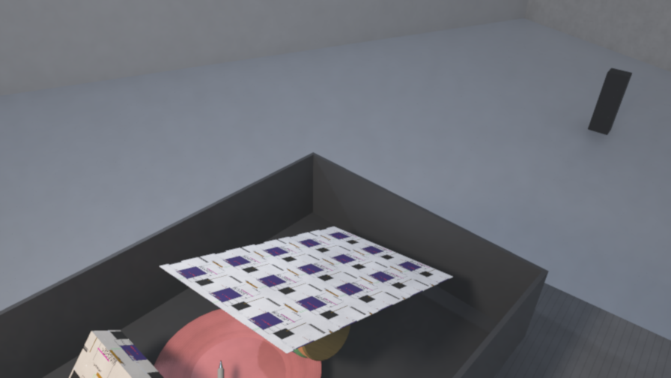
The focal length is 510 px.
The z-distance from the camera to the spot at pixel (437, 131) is 2.75 meters.
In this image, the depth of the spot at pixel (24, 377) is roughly 0.59 meters.
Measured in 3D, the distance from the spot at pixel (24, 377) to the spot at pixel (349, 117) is 2.40 meters.
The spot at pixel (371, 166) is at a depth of 2.44 meters.
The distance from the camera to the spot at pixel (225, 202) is 0.72 meters.
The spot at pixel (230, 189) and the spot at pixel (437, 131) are 1.18 meters apart.
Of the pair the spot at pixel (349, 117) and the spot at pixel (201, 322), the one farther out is the spot at pixel (349, 117).
